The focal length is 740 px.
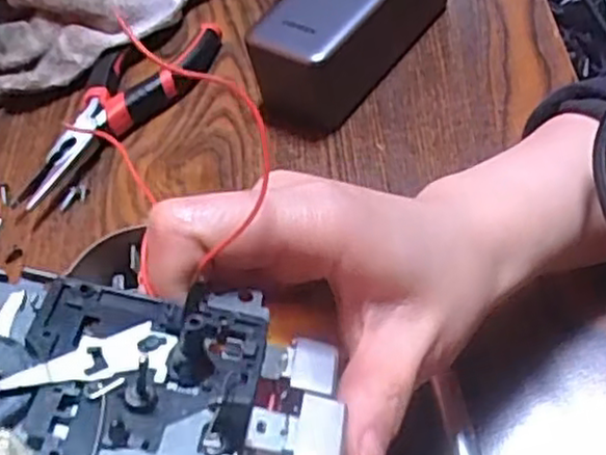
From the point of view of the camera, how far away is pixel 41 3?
0.462 metres

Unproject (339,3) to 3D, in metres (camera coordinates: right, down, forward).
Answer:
(0.020, -0.120, 0.398)

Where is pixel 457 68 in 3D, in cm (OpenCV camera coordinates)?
(9.0, -9.3, 42.4)

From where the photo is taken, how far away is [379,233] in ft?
0.628

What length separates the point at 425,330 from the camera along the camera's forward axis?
0.638 feet

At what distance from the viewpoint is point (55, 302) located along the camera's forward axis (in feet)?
0.543

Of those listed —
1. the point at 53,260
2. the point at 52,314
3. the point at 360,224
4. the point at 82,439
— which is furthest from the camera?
the point at 53,260

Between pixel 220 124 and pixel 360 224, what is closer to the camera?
pixel 360 224

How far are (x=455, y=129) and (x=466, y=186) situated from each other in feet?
0.503

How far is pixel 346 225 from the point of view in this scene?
18.6 cm

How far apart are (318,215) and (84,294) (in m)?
0.058

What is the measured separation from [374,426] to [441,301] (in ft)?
0.173

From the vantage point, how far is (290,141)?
0.405 metres

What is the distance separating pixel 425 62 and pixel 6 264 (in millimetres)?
254

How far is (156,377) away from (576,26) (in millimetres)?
1166

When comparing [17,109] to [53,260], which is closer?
[53,260]

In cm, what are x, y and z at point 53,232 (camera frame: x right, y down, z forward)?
(-13.1, 0.3, 40.0)

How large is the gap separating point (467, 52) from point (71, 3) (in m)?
0.240

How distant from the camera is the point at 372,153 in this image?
0.395 meters

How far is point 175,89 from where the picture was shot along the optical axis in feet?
1.454

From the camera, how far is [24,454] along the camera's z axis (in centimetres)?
13.8

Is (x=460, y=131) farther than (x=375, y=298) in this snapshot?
Yes

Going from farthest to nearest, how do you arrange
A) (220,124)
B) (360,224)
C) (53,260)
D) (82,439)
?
(220,124) → (53,260) → (360,224) → (82,439)
